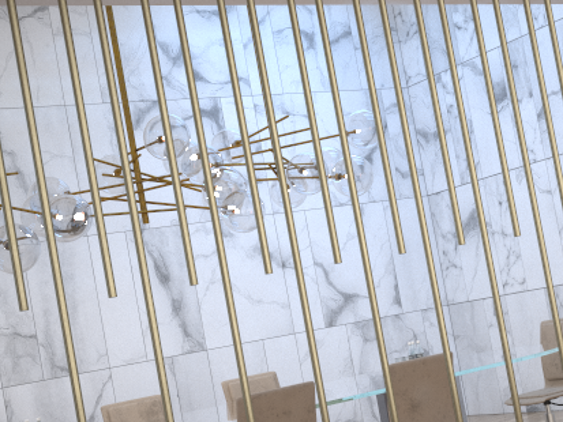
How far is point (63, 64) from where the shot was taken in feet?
38.4

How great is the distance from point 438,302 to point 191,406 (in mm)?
8188

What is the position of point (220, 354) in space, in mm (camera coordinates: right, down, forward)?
(-596, 1413, 11941)

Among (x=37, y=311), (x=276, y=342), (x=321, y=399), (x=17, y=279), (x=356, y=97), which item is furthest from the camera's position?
(x=356, y=97)

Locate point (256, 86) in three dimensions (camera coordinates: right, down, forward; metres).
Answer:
(-0.25, -1.29, 12.67)

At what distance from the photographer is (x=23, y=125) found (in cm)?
1140

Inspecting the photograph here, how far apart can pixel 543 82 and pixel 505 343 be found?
943 millimetres

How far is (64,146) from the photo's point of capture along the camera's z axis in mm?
11554

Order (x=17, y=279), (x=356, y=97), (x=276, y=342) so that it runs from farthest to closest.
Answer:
(x=356, y=97), (x=276, y=342), (x=17, y=279)

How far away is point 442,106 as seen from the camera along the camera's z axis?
1312cm

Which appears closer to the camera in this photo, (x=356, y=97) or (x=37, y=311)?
(x=37, y=311)

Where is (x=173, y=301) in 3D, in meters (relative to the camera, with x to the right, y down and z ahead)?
(-1.03, 0.88, 11.81)

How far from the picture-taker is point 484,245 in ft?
12.9

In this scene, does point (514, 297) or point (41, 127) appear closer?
point (41, 127)

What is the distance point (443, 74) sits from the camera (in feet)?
42.8

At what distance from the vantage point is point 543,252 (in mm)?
4034

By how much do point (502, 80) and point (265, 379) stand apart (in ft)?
14.3

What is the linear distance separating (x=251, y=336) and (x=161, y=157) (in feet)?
16.5

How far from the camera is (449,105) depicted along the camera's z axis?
13.0m

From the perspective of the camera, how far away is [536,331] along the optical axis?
12141mm

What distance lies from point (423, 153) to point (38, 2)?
382 inches

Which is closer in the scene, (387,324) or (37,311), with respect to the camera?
(37,311)

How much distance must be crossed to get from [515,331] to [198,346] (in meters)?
3.29
